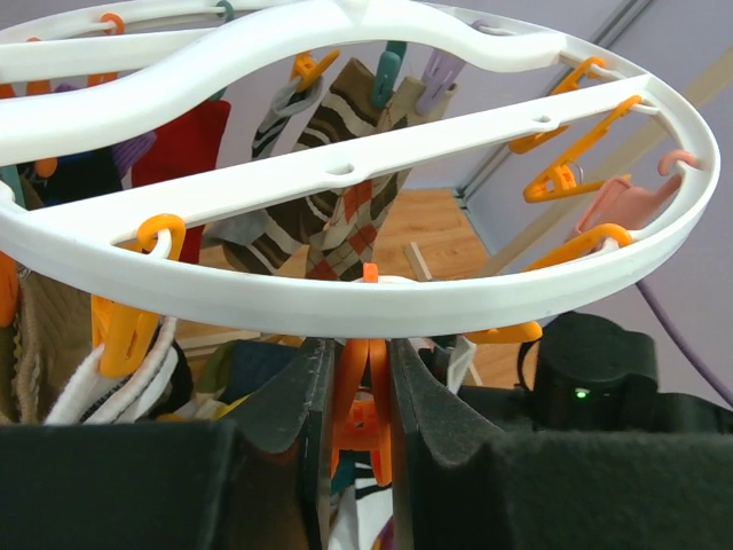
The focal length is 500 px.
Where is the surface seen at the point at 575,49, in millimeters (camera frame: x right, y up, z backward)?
(118, 127, -279)

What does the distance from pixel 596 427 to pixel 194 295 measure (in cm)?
29.3

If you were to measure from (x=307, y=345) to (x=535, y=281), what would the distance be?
59 mm

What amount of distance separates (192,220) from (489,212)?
3.260 ft

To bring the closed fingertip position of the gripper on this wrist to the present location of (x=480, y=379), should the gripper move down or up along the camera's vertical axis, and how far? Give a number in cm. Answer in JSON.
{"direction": "down", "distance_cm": 15.0}

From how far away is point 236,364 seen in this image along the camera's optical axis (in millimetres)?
452

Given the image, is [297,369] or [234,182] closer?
[297,369]

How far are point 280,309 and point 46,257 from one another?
5.7 cm

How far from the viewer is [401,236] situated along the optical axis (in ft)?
2.949

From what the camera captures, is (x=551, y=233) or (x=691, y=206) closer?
(x=691, y=206)

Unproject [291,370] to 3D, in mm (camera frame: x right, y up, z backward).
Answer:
(-16, -21, -107)

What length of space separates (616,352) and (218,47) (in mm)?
270

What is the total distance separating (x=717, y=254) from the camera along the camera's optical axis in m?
0.724

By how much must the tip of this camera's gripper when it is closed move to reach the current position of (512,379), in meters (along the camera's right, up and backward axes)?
(0.248, -0.157, -0.683)

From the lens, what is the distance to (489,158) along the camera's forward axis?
103.3 cm

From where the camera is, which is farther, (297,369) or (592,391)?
(592,391)

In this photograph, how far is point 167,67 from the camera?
17.0cm

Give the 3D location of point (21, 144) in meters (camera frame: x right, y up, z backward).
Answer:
(-0.100, 0.038, -0.142)

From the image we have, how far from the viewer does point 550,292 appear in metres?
0.125

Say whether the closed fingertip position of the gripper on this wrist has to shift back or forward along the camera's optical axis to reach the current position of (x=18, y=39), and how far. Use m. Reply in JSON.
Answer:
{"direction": "forward", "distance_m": 0.043}

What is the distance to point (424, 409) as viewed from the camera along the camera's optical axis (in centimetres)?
8.6

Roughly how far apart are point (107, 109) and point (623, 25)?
86.9 cm

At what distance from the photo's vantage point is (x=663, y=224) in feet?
0.506

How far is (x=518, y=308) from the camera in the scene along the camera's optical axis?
0.123 m

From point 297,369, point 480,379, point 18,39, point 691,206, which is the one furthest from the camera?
point 480,379

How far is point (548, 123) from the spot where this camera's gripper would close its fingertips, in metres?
0.123

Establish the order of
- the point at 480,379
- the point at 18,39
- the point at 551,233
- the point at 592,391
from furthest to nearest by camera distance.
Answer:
the point at 551,233 → the point at 480,379 → the point at 592,391 → the point at 18,39
